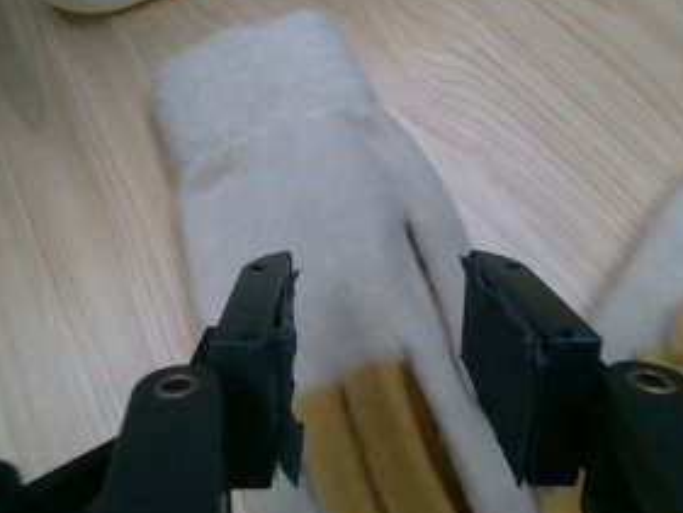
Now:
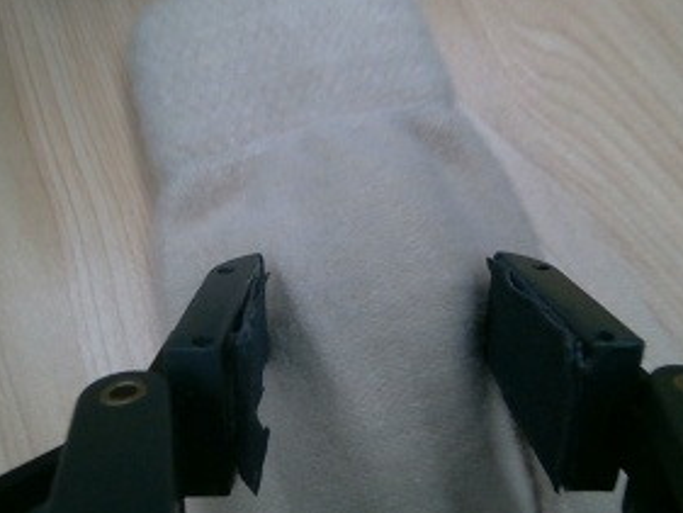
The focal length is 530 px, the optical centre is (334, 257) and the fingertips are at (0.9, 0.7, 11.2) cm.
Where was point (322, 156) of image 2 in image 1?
[286, 139]
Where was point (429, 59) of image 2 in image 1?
[354, 74]
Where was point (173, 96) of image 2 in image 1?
[184, 113]
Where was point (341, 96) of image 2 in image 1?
[296, 101]
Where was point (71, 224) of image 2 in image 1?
[117, 210]
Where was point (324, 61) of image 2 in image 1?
[283, 82]
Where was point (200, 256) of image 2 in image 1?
[210, 212]
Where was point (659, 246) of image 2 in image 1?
[534, 183]
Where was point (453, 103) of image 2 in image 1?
[374, 101]
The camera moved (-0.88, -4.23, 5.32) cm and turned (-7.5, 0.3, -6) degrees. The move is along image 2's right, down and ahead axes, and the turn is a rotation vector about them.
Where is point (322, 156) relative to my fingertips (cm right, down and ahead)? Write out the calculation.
Match in image 1: (286, 139)
Lens distortion: small
With the camera's turn undone = (286, 139) rotated by (7.5, -0.3, 6) degrees = (298, 59)
Shift in y = 59 - 156 = -97 px
Pixels from centre = 59 - 257 = -198 px
Depth = (focal length * move down - pixels from centre * move ahead) / shift = (530 * (-4.23) - (-198) * 5.32) / (-97) = (-2241.9 - (-1053.36)) / (-97) = -1188.54 / (-97) = 12.3 cm
Right of the camera = (x - centre x) * depth / focal length = (322 - 334) * 12.3 / 530 = -0.3 cm
Down from the camera = (y - centre y) * depth / focal length = (156 - 257) * 12.3 / 530 = -2.3 cm
Offset = (right, down, depth) - fingertips = (-0.3, -2.3, 12.3) - (0.9, 0.7, 11.2) = (-1.2, -3.0, 1.1) cm
Between the fingers? no
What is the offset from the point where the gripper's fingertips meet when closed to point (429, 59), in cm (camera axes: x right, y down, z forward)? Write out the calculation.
Match in image 1: (354, 74)
Lens distortion: small
With the camera's turn undone = (354, 74) rotated by (7.5, -0.3, 6) degrees = (376, -4)
Shift in y = -4 - 59 = -63 px
Pixels from centre = -4 - 257 = -261 px
Depth = (focal length * move down - pixels from centre * move ahead) / shift = (530 * (-4.23) - (-261) * 5.32) / (-63) = (-2241.9 - (-1388.52)) / (-63) = -853.38 / (-63) = 13.5 cm
Right of the camera = (x - centre x) * depth / focal length = (429 - 334) * 13.5 / 530 = 2.4 cm
Down from the camera = (y - centre y) * depth / focal length = (59 - 257) * 13.5 / 530 = -5.0 cm
Offset = (right, down, depth) - fingertips = (2.4, -5.0, 13.5) - (0.9, 0.7, 11.2) = (1.5, -5.7, 2.3) cm
Between the fingers? no
